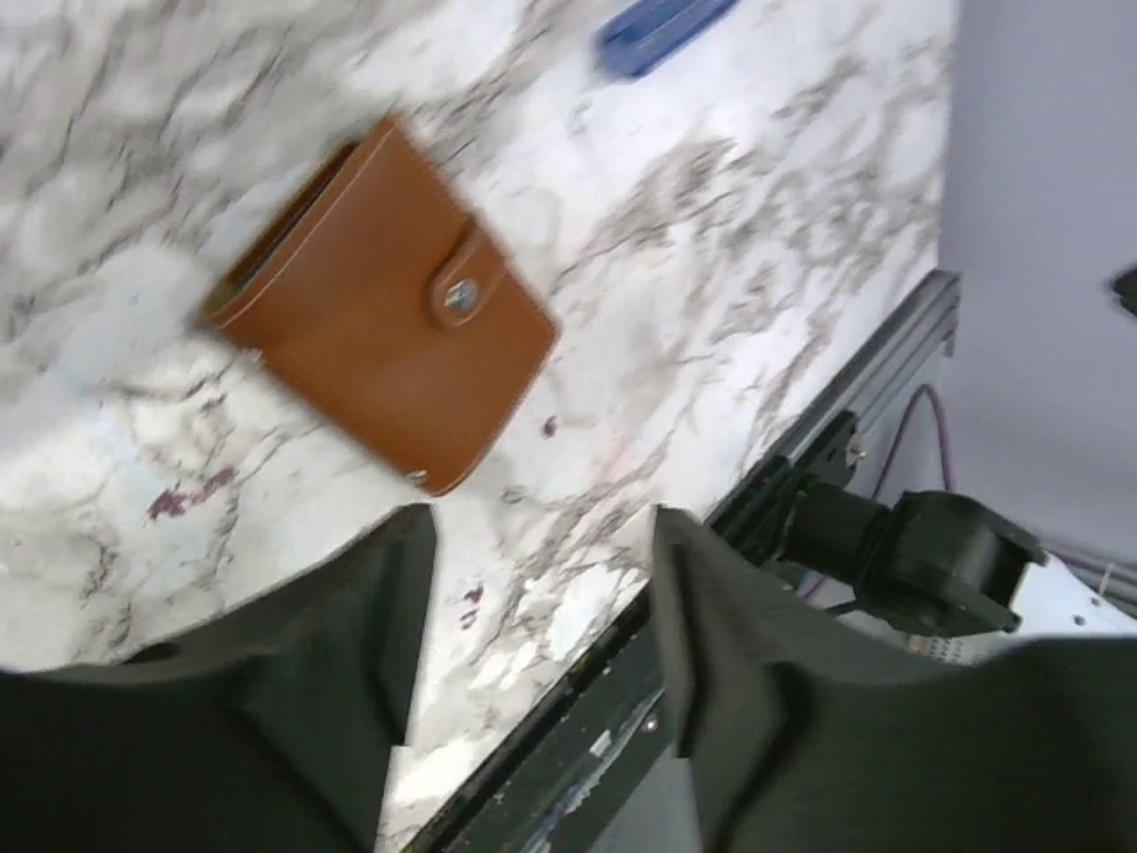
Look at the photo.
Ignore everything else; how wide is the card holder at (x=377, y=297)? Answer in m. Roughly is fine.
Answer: Roughly 0.10 metres
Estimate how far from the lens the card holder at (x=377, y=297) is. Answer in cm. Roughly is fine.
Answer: Roughly 21 centimetres
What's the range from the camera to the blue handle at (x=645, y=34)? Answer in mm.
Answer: Roughly 264 millimetres
